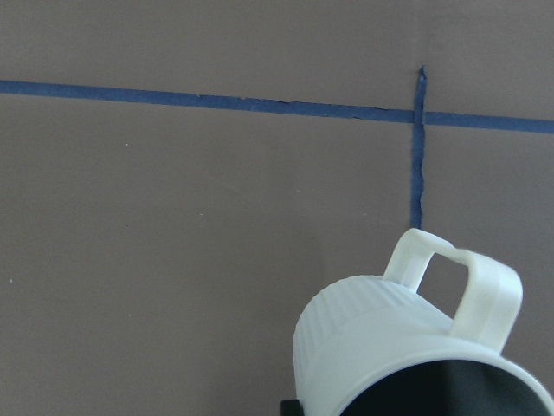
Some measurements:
Which is nearer to the camera, would you say: pixel (459, 319) or pixel (485, 163)? -> pixel (459, 319)
Give me the depth of pixel (246, 347). (in millimeters) -> 287
Guess how far pixel (493, 150) is from the lens. (in millimeters) -> 300
Roughly how far is pixel (246, 347) from pixel (485, 163) in the actual scene, in millimeters? -> 221
Find the distance between pixel (68, 155) and the camera. (in millimeters) -> 293
Find the depth of pixel (293, 23). (in millimeters) -> 304
How far are pixel (548, 23) and pixel (293, 23) from each other, in millimeters? -> 197
